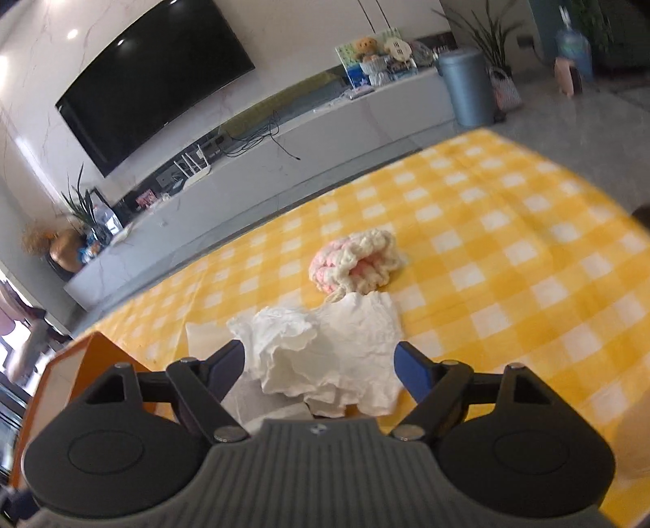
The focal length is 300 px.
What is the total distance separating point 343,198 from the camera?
1.503 feet

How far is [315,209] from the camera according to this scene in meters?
0.472

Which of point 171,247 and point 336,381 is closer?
point 336,381

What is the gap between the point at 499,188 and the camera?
318 millimetres

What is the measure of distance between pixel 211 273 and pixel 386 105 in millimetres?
1340

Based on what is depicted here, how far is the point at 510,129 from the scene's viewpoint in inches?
44.68

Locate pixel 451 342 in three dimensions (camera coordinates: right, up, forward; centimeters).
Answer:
(10.7, -5.5, 22.7)

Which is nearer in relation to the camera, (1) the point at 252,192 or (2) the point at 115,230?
(1) the point at 252,192

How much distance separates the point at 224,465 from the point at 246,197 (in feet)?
5.562

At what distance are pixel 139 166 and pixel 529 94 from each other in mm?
2534

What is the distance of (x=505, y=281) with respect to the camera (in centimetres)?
23.8

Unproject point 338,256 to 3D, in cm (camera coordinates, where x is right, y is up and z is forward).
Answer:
(1.8, 1.6, 29.1)

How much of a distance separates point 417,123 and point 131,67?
64.36 inches

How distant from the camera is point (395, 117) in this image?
1410mm

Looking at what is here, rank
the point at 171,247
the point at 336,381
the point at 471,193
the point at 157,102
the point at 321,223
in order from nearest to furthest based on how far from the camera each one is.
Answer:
the point at 336,381 < the point at 471,193 < the point at 321,223 < the point at 157,102 < the point at 171,247

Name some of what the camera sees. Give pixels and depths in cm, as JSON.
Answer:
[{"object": "yellow-and-white checked tablecloth", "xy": [508, 226], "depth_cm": 27.5}]

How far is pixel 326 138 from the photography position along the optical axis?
1.463m

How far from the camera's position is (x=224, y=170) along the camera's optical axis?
59.79 inches
